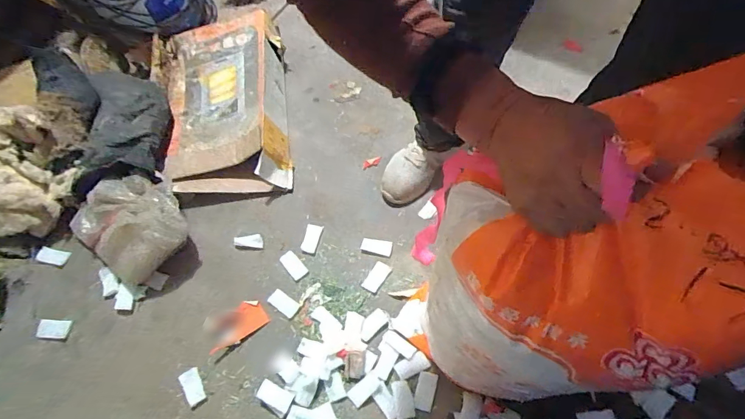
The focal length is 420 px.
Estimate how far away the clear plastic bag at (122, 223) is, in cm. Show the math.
Edge pixels: (168, 182), (95, 255)
Physical size ~ 23.1 cm
Size in pixels = sqrt((168 - 95)**2 + (255 - 182)**2) = 103 px
Distance from the camera = focal length * physical size / size in pixels = 420 * 23.1 / 103 = 94.2 cm
